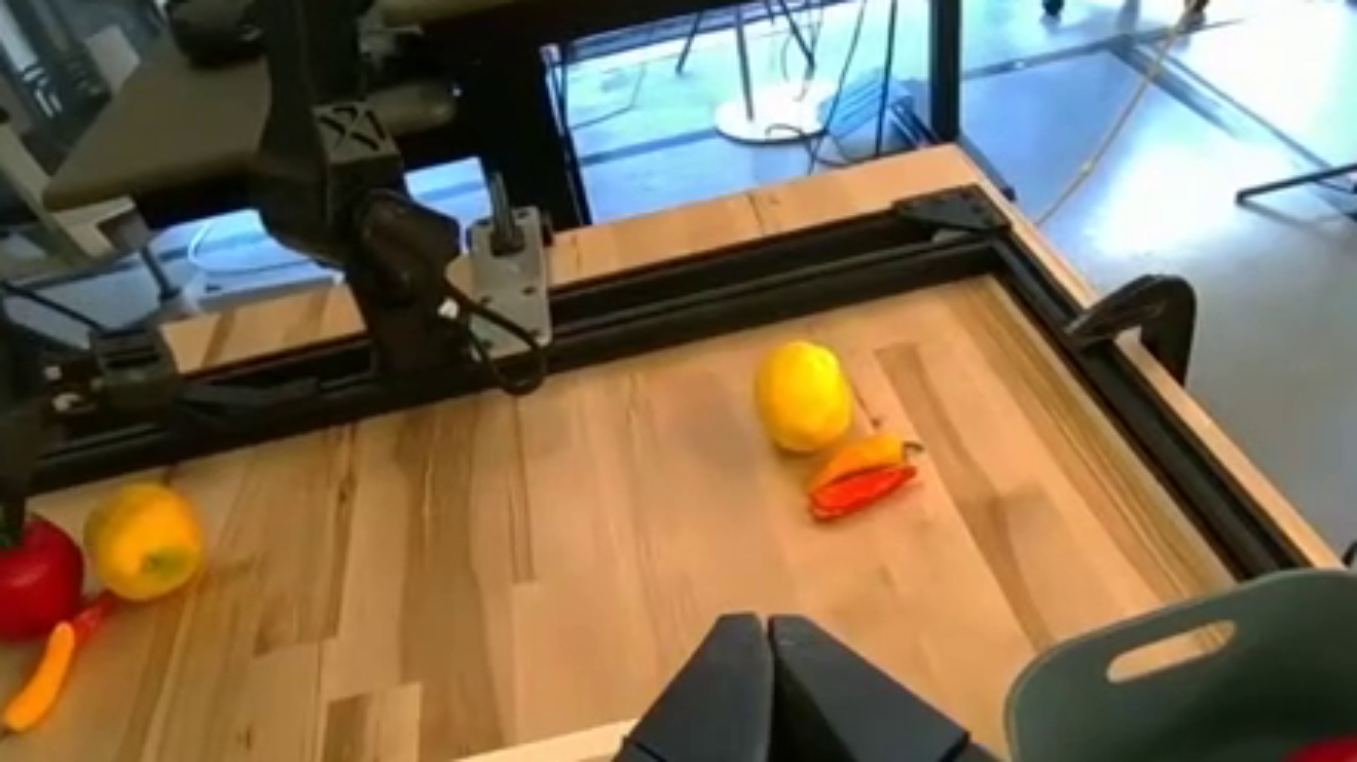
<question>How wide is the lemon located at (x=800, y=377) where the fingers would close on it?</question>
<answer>Something like 4.8 centimetres.</answer>
